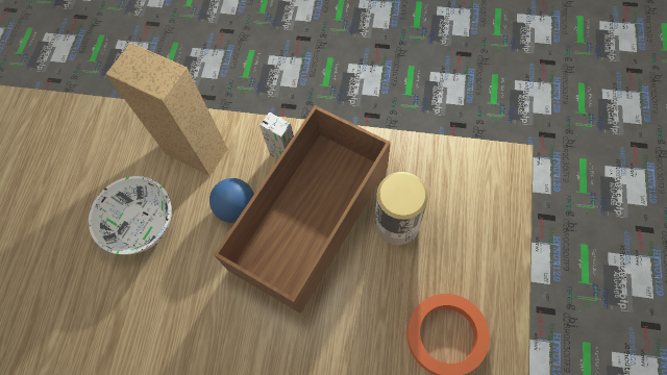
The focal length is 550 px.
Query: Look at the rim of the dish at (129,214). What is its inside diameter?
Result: ~113 millimeters
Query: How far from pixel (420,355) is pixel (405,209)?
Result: ~196 millimeters
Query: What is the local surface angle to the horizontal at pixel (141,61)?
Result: ~0 degrees
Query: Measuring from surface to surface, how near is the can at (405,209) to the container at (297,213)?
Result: ~24 millimeters
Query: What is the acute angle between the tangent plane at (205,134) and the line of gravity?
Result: ~0 degrees
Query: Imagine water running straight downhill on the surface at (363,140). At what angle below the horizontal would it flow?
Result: ~90 degrees
